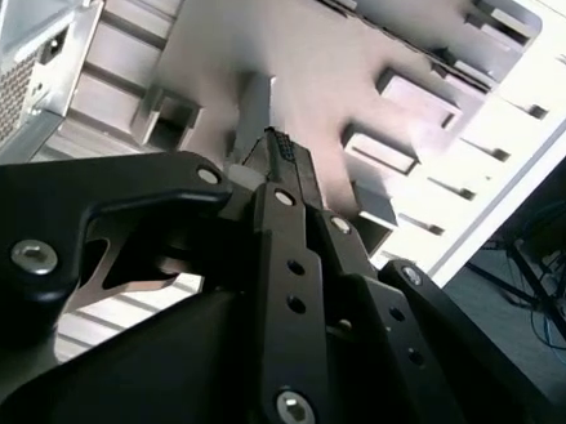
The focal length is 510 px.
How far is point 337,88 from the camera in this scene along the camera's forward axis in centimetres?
35.9

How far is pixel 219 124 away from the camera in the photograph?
371 millimetres

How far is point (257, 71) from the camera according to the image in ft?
1.148

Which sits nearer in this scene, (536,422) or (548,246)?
(536,422)

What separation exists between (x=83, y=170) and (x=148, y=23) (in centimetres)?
27.3

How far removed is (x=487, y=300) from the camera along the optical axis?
1.575m

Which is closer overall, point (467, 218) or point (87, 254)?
point (87, 254)

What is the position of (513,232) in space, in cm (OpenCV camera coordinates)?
(62.7, 5.5, 144.5)

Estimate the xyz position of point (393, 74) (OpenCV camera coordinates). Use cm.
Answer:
(7.4, -9.2, 34.5)

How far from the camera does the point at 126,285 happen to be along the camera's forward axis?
11.0cm

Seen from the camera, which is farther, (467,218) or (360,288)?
(467,218)

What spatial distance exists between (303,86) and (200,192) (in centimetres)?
26.2

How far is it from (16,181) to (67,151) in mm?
331

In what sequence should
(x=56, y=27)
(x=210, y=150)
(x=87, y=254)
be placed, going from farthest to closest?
(x=210, y=150) → (x=56, y=27) → (x=87, y=254)

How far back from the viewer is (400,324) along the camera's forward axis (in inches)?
3.80

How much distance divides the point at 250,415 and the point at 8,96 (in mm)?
258

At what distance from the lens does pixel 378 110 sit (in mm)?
369

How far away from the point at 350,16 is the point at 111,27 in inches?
6.32

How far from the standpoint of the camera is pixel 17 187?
3.27 inches

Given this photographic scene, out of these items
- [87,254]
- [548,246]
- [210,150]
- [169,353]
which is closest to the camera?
[169,353]

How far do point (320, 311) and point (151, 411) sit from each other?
0.035 metres

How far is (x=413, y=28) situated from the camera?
0.338 metres

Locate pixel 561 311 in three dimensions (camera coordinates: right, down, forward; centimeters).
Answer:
(59.5, 21.2, 114.6)
